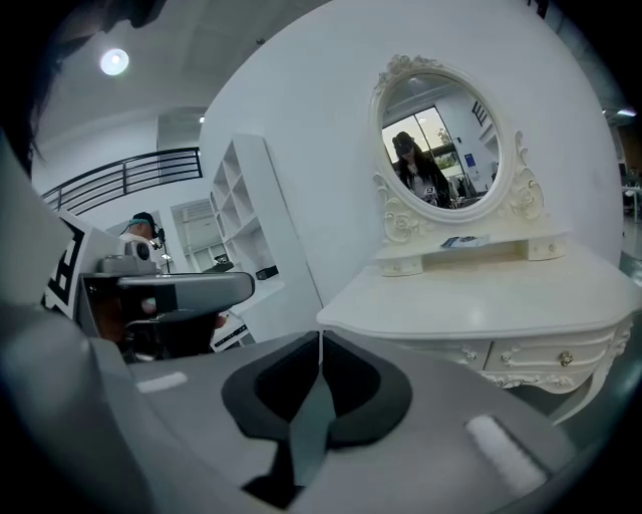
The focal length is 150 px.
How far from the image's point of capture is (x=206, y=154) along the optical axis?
196.8 cm

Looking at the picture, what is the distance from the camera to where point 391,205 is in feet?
1.907

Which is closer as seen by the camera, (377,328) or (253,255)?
(377,328)

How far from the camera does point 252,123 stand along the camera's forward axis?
1014 millimetres

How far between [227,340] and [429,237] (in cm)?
115.0

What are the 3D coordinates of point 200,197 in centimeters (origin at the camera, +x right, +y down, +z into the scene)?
(-222.9, -109.6, 226.5)

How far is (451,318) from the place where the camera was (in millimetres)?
262

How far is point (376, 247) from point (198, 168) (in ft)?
11.843

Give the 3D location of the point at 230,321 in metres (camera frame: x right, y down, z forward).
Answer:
(-0.544, 0.392, 0.792)

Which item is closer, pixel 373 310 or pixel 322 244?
pixel 373 310

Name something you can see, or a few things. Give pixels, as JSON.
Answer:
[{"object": "small blue-and-white packet", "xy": [462, 241]}]

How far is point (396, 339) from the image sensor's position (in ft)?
0.961

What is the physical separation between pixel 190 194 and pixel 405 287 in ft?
11.063

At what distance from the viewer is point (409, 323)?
1.020 feet

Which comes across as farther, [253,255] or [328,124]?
[253,255]

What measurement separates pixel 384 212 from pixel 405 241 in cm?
15.5

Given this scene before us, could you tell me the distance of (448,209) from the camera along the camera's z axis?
455mm

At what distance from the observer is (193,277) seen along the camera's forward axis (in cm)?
8.7
